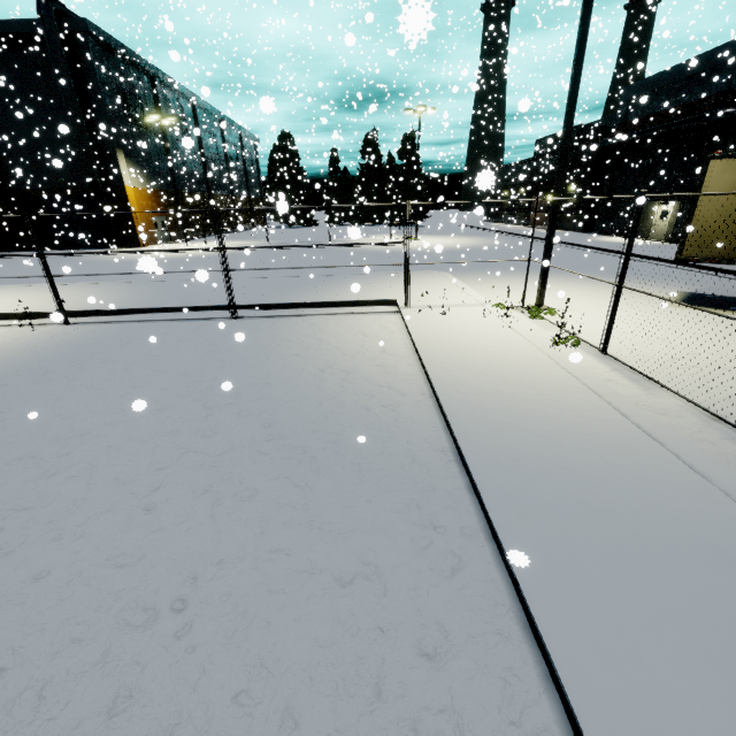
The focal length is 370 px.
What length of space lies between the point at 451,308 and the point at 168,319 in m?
8.60

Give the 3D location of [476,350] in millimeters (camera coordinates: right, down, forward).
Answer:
(2286, -375, 7742)

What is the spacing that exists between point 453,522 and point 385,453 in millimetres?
1322

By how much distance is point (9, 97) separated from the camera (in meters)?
28.6

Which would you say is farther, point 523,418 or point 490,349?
point 490,349

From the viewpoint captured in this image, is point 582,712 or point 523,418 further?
point 523,418

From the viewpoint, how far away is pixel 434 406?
5.93m

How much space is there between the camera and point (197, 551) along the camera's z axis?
11.6 ft

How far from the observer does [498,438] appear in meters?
4.84

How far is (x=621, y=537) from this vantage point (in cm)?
337

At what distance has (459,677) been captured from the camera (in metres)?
2.52

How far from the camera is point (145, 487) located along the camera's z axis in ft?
14.4

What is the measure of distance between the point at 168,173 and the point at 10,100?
12306 millimetres

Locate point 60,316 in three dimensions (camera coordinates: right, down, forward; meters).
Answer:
(-2.48, -0.41, 2.96)

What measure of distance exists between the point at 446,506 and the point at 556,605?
1326 mm

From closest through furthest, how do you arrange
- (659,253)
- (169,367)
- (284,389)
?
(284,389) → (169,367) → (659,253)

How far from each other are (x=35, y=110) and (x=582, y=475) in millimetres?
43607

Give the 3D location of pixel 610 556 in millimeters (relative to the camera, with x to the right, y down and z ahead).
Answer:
(2101, 1632, 3193)

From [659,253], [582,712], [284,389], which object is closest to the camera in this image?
[582,712]

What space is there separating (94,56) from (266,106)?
121 ft

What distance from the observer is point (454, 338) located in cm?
845

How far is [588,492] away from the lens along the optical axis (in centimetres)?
389
